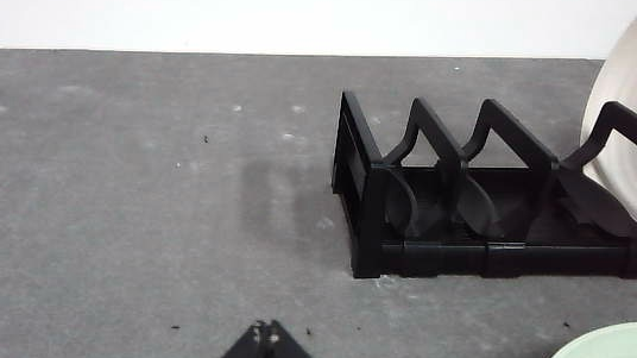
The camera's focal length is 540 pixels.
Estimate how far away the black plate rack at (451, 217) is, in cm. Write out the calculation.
Physical size ≈ 19.0 cm
Opposite edges: (332, 184), (598, 185)
Apparent size = √((598 - 332)² + (185 - 184)²) = 266 px
Depth = focal length · physical size / apparent size = 540 · 19.0 / 266 = 38.6 cm
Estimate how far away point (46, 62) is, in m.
0.671
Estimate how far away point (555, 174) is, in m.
0.309
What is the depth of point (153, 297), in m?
0.319
